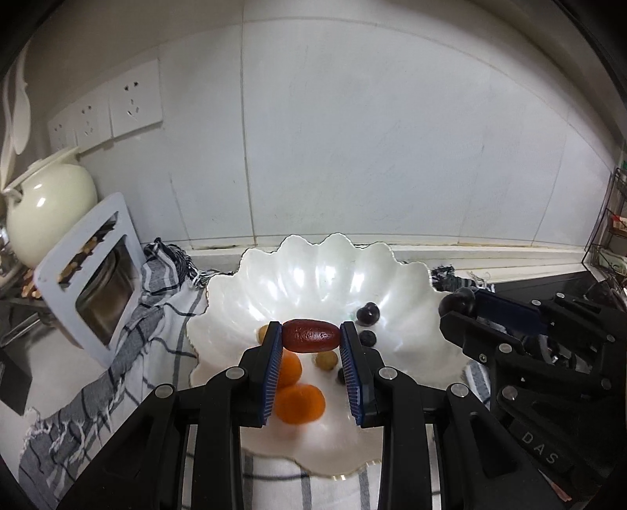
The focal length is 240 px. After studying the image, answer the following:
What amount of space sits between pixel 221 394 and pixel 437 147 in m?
0.34

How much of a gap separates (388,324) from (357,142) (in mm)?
226

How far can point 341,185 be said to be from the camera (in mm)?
298

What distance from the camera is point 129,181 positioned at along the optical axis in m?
0.26

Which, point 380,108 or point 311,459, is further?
point 380,108

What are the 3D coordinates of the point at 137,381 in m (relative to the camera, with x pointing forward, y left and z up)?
(0.201, 0.200, -0.133)

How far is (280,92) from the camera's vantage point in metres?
0.22

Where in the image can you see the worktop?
(51, 388)

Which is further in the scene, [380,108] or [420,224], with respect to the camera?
[420,224]

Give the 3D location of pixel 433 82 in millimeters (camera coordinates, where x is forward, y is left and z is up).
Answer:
(204, -153, 228)

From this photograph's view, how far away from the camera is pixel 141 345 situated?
9.14 inches

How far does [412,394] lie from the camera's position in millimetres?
65

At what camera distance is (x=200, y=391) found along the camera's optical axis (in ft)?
0.23

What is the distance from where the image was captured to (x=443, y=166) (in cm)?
27.9

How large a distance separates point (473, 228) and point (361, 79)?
0.987ft

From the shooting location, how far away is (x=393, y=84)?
212mm

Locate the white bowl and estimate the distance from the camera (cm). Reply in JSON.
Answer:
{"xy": [314, 271], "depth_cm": 31.9}

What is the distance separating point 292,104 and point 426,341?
31.0 centimetres
